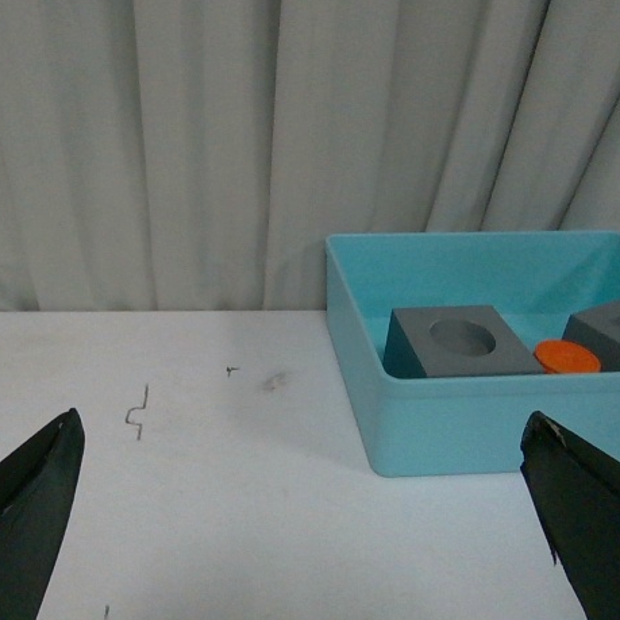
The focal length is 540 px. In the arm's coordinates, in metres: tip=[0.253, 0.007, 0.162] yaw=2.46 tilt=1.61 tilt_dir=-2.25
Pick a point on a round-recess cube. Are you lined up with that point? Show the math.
Round-recess cube: at (462, 341)
Spot straight below the gripper: below the picture
Gap right in the picture ≈ 0.175 m
Gap up in the picture ≈ 0.292 m
Picture right, in the arm's axes = (cos(yaw), sin(yaw)) = (cos(2.46), sin(2.46)) = (-0.777, 0.630)
Picture up, in the arm's axes = (-sin(yaw), cos(yaw)) = (-0.630, -0.777)
Move = gap right × picture right + gap up × picture up = 0.175 × (-0.777, 0.630) + 0.292 × (-0.630, -0.777) = (-0.320, -0.117) m
New position = tip + move = (0.253, 0.007) + (-0.320, -0.117) = (-0.067, -0.110) m
Distance to move = √((-0.320)² + (-0.117)²) = 0.341 m
Lined up (within 0.02 m)? 0.341 ≥ 0.02, so no
